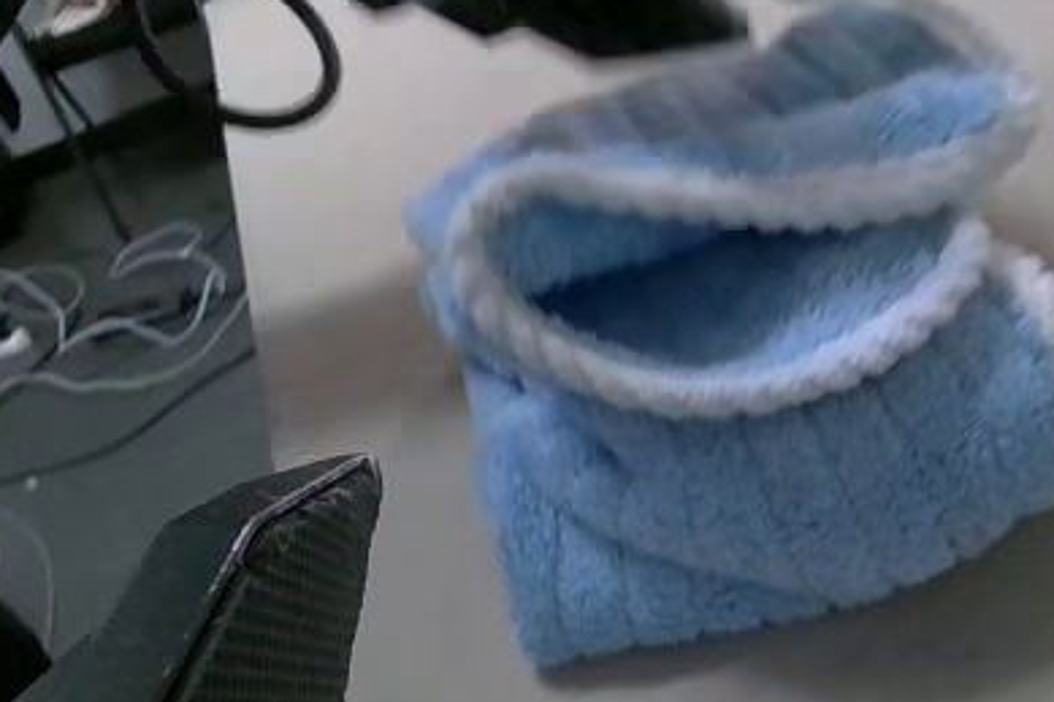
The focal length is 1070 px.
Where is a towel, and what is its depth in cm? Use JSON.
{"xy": [773, 388], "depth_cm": 18.4}
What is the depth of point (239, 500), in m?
0.083
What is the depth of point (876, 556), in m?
0.187
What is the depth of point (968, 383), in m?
0.187
